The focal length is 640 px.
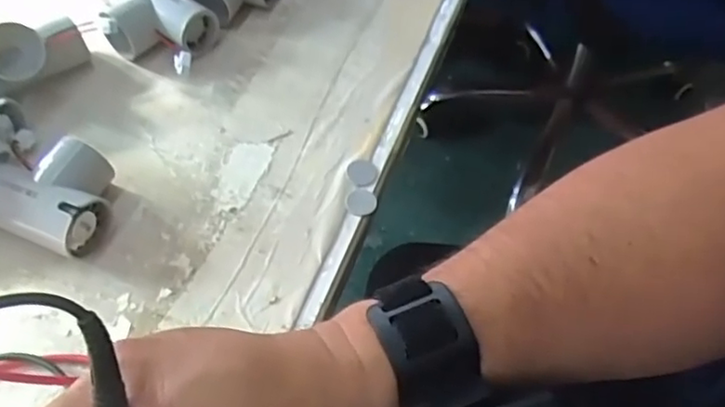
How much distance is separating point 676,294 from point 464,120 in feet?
3.753

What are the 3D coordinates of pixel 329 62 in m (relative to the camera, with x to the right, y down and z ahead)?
(-0.023, -0.097, 0.439)

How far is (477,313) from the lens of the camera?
0.821 ft

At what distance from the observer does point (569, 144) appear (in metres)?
1.252

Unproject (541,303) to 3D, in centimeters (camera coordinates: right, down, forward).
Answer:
(7.0, 3.9, 25.0)

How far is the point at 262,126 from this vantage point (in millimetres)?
401

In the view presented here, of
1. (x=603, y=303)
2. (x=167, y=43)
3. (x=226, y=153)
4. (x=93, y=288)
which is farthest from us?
(x=167, y=43)

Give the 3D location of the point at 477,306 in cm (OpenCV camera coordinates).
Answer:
(4.5, 4.0, 25.1)

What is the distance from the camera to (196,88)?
1.386 feet

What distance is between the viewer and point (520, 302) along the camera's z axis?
250 mm

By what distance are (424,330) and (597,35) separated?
2.707 ft

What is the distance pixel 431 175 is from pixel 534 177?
0.710 feet

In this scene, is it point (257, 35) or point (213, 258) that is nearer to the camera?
point (213, 258)

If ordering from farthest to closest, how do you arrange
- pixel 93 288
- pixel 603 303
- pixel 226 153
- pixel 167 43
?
pixel 167 43
pixel 226 153
pixel 93 288
pixel 603 303

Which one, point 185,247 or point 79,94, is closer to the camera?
point 185,247

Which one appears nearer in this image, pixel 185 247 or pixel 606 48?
pixel 185 247

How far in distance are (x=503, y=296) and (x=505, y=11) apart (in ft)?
2.832

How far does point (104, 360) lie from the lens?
19.7cm

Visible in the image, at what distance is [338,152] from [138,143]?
0.409 ft

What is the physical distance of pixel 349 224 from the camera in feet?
1.172

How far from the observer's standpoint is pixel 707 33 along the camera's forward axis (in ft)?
2.851

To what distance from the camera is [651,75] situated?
1.335 m

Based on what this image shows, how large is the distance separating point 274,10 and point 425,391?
329mm
